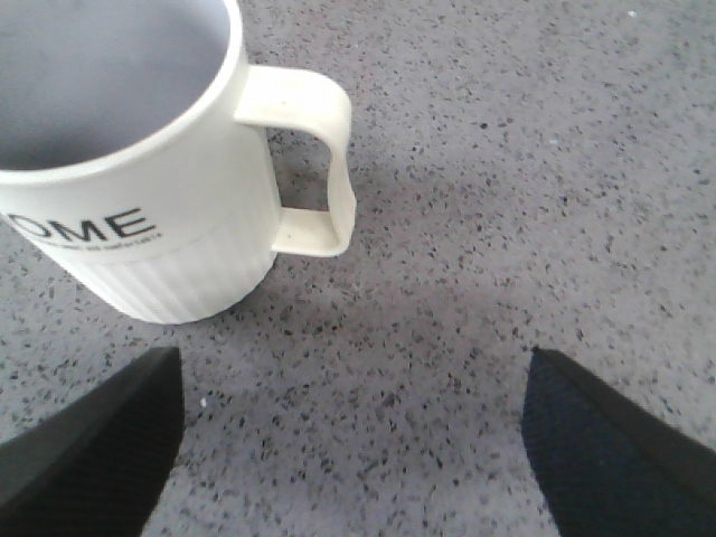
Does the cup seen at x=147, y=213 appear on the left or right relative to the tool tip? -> left
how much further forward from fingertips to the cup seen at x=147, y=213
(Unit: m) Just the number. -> 0.031
